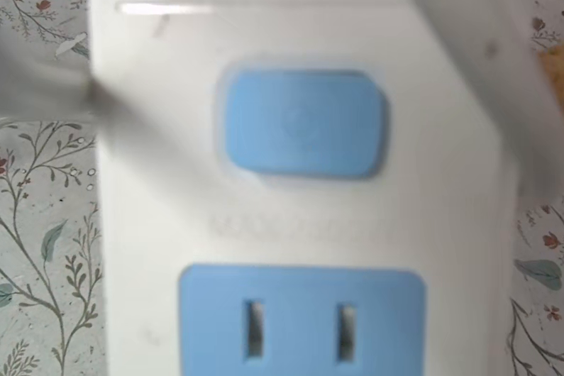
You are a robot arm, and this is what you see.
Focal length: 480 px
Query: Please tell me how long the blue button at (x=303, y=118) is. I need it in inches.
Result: 0.8
